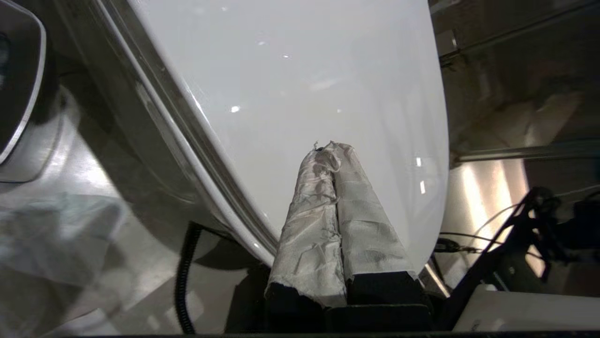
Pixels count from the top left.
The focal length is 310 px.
camera range to the lid at (304, 70)	29 cm
the surface at (360, 66) depth value	34 cm
which nearer the surface at (79, 206) vs the surface at (269, 168)	the surface at (269, 168)
closer to viewer the surface at (27, 171) vs the surface at (371, 157)	the surface at (371, 157)
depth to the surface at (259, 162)	26 cm
the surface at (170, 249) range from camera	62 cm
